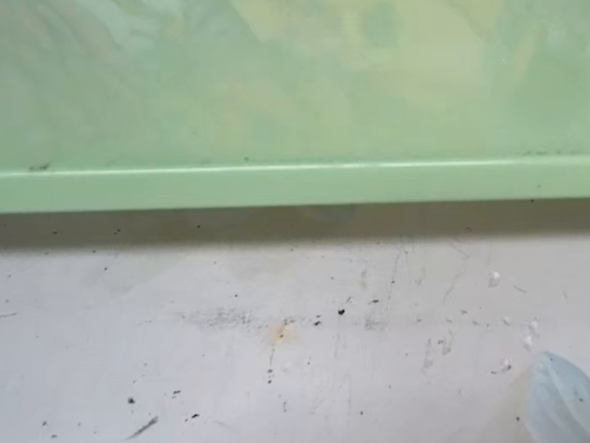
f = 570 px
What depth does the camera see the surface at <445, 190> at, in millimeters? 128
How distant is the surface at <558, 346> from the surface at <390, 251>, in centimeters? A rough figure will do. 9
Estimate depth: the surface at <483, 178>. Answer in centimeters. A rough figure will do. 12
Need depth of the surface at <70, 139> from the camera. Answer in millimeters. 154
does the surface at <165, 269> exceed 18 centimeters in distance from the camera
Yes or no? yes
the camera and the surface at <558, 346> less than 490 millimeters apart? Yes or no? yes
